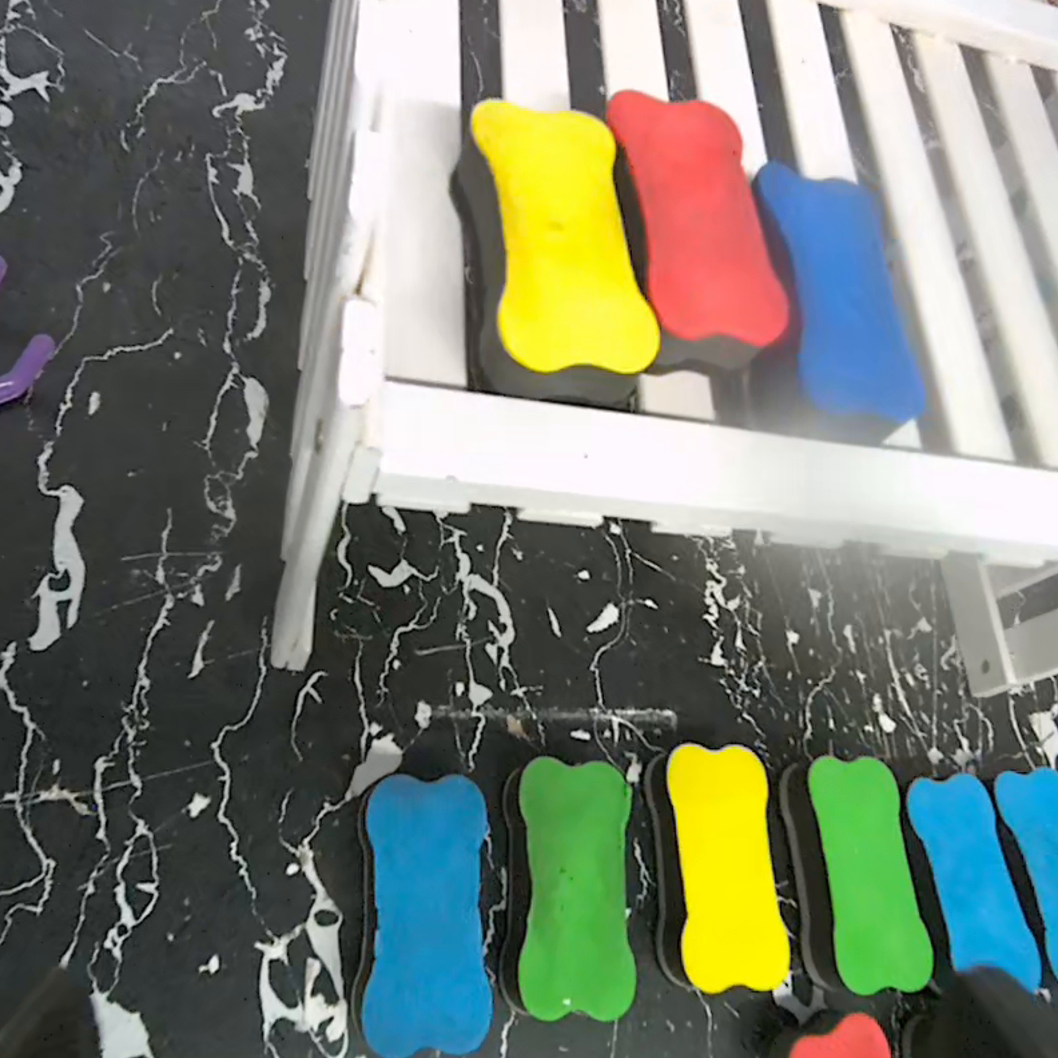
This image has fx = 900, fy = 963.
Please tell me how long the separate red eraser @ column 714, row 285 is. Give it in millimeters.
Answer:
About 68 mm.
Distance of the separate red eraser @ column 714, row 285 relative to the yellow eraser @ column 714, row 780? Give it in millimeters.
Answer:
About 168 mm.
